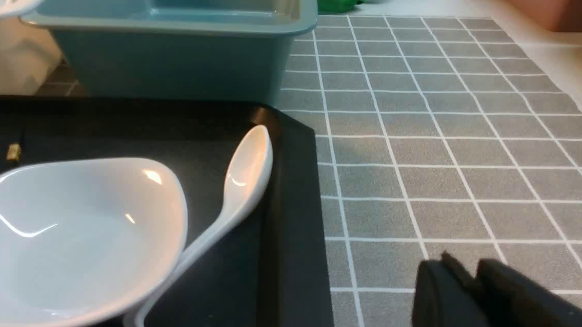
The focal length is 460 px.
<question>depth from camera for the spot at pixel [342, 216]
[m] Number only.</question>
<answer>0.336</answer>
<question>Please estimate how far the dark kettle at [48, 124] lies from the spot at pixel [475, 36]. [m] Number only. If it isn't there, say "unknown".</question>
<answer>unknown</answer>
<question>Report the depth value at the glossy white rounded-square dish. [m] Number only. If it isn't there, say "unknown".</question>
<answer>0.290</answer>
